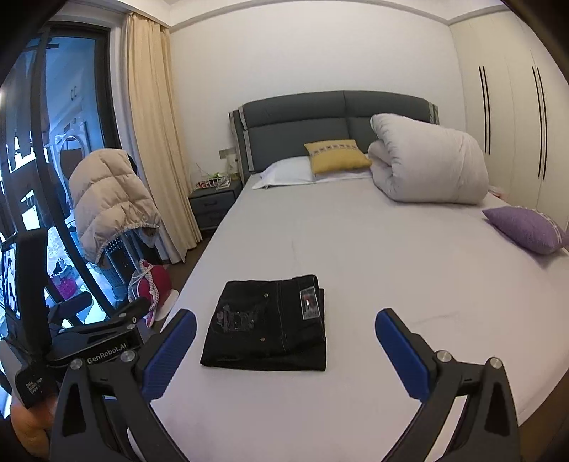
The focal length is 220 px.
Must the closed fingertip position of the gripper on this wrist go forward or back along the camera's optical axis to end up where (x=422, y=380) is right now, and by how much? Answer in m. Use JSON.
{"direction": "back", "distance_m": 0.069}

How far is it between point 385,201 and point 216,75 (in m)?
1.824

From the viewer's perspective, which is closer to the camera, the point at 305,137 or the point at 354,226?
the point at 354,226

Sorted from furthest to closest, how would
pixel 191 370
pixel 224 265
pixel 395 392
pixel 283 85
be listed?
1. pixel 283 85
2. pixel 224 265
3. pixel 191 370
4. pixel 395 392

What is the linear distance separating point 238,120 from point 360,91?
1136 mm

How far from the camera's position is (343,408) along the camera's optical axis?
290mm

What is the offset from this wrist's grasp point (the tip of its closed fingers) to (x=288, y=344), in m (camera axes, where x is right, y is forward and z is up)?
(0.003, 0.267, -0.161)

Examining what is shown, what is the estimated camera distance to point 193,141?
6.027 ft

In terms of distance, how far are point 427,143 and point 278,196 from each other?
2.931 feet

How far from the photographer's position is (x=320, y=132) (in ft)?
5.581

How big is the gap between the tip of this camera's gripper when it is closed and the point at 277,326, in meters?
0.344

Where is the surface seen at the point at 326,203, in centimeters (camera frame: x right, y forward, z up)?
(20.8, 109.8, 20.4)

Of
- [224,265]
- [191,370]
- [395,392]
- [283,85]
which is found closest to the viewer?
[395,392]

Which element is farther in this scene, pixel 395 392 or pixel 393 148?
pixel 393 148

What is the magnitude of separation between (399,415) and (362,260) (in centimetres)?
47.5

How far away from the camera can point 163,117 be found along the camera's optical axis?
4.702ft

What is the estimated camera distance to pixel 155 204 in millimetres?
1450

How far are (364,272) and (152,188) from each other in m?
1.553

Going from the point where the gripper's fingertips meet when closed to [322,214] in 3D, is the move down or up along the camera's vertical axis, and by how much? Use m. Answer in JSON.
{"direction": "up", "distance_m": 0.168}

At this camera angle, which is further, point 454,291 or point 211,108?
point 211,108

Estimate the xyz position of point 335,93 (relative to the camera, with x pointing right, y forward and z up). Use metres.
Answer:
(0.433, 1.566, 1.320)

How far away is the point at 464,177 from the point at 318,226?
0.804 metres

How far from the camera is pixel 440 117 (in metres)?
1.593

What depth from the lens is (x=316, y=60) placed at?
145.3cm

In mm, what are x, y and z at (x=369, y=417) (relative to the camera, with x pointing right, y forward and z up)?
(141, 263, -293)

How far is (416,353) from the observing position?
0.234 feet

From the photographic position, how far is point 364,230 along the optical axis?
0.821m
